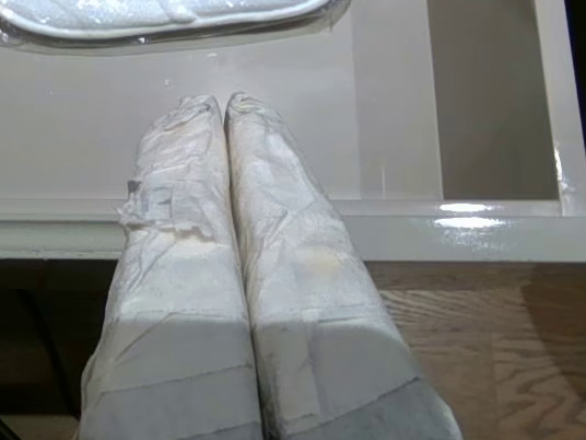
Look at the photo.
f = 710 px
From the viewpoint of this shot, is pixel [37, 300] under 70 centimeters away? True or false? False
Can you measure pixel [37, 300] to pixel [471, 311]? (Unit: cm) Around 51.9 centimeters.
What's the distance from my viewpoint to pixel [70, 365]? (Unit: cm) Close to 82.6 centimeters.
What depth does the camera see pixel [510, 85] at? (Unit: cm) Approximately 42.2 centimeters.
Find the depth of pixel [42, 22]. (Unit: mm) Roughly 470 millimeters from the viewpoint.
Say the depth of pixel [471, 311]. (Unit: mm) 909 millimeters.
